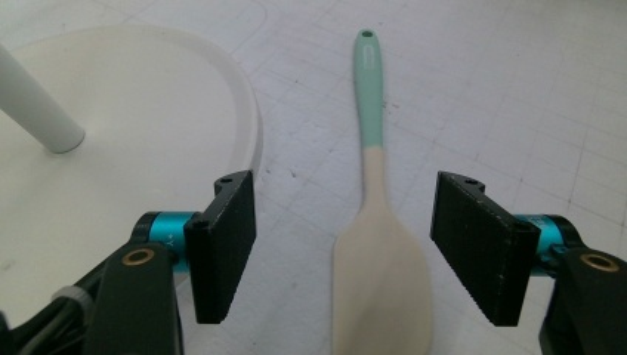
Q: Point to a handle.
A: (367, 89)
